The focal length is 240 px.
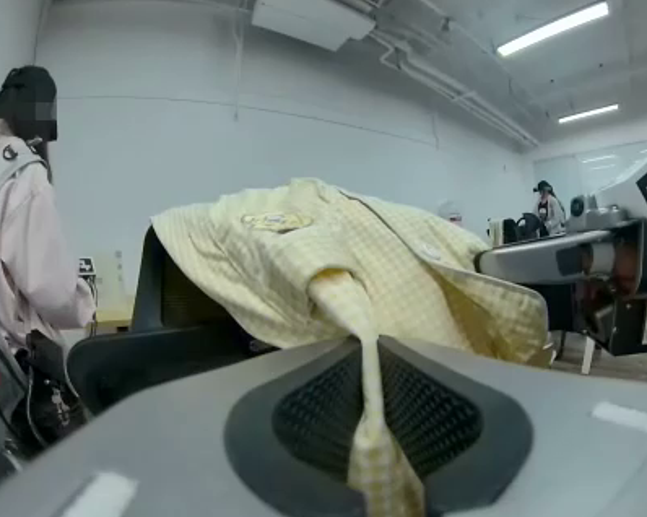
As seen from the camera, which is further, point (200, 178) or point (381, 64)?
point (381, 64)

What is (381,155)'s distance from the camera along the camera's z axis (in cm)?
249.2

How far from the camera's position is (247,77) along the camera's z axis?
176.2 cm

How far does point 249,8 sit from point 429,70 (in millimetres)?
1972

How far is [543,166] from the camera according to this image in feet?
13.611

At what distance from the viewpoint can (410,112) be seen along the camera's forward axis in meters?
2.667

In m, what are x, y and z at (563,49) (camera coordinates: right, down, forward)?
(3.761, -3.245, 1.831)

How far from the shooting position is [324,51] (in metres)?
2.034

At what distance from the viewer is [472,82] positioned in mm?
2856

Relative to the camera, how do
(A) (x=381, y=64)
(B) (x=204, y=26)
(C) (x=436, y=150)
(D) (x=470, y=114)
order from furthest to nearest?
(D) (x=470, y=114)
(C) (x=436, y=150)
(A) (x=381, y=64)
(B) (x=204, y=26)

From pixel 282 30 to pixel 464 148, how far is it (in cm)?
318.9

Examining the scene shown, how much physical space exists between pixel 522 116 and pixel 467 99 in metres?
2.903

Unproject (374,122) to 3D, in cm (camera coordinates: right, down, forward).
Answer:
(54.4, -152.2, 242.3)

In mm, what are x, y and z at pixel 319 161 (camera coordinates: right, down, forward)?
(-56, -896, 2169)

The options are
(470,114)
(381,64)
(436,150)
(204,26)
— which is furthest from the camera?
(470,114)

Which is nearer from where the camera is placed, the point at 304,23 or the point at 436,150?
the point at 304,23

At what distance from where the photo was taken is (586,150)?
3191 mm

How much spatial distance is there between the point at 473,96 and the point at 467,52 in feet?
2.524

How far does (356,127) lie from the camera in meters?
2.319

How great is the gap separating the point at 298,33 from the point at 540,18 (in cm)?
314.7

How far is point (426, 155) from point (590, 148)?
460.7 cm

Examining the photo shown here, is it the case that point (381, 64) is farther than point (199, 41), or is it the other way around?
point (381, 64)

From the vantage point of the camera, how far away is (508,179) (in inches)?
162.95
